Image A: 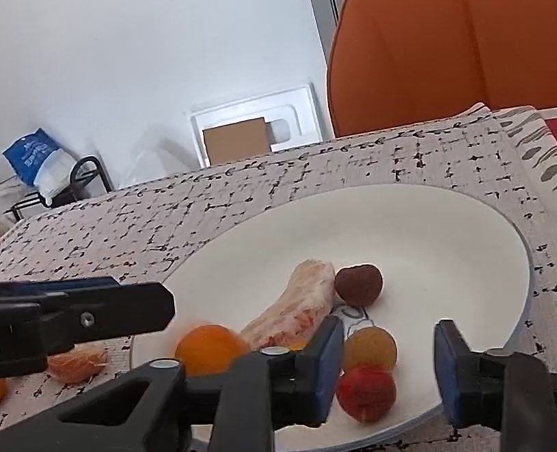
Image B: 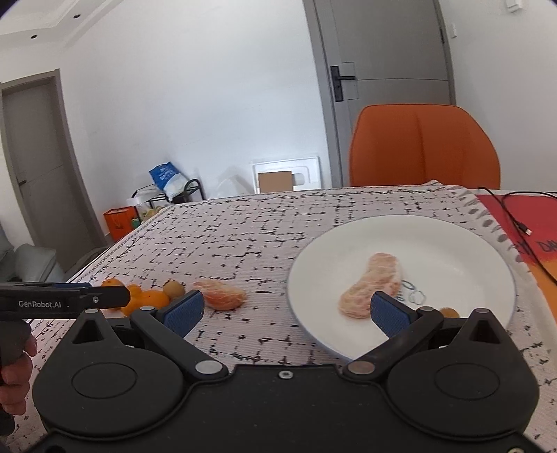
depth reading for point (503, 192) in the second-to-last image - 0.334 metres
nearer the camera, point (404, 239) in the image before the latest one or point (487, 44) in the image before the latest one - point (404, 239) in the image before the latest one
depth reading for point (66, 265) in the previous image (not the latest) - 0.466 metres
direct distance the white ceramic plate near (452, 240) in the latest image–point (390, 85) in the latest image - 1.469 metres
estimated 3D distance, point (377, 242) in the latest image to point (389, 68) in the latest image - 1.492 metres
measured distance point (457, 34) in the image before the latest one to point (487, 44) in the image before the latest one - 0.051 metres
